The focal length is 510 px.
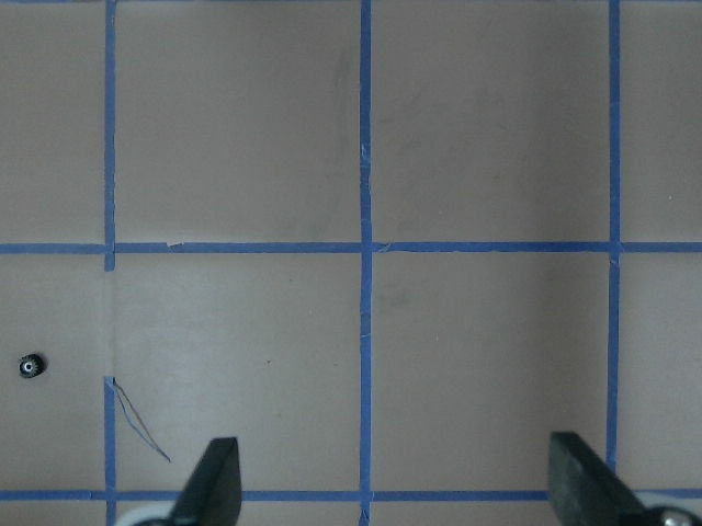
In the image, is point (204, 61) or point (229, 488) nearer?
point (229, 488)

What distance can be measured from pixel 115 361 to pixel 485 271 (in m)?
0.37

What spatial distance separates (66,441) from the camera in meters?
0.49

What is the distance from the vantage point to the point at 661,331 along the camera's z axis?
49.2 cm

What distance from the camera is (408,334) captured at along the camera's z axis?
492mm

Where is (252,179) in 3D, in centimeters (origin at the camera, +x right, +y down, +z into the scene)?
(-9.6, -8.1, 48.9)

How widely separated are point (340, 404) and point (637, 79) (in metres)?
0.42

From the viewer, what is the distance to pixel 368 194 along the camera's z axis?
0.49 meters

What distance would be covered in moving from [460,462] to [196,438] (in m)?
0.26

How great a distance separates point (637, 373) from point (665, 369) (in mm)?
27

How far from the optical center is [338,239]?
490 mm

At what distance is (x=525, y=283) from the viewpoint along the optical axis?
1.611 feet

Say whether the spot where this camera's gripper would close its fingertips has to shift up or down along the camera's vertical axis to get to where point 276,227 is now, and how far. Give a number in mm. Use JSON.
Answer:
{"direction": "up", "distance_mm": 92}

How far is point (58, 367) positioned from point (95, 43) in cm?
31.5

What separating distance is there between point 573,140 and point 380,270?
0.22 metres

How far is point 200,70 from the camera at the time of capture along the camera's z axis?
487mm

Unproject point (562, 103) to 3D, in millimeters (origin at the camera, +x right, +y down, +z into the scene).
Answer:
(200, -153, 488)

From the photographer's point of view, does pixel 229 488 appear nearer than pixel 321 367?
Yes

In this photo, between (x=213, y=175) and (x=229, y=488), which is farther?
(x=213, y=175)

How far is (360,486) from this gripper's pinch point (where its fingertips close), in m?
0.37

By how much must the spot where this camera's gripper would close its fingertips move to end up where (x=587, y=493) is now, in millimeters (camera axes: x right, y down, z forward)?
(44, -3, -39)

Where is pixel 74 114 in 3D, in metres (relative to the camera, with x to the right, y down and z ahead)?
(-0.268, -0.143, 0.488)

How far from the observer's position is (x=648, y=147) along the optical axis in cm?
48.9

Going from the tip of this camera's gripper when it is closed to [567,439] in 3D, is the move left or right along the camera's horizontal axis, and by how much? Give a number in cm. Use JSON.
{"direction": "right", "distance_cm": 4.6}

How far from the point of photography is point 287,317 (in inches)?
19.36
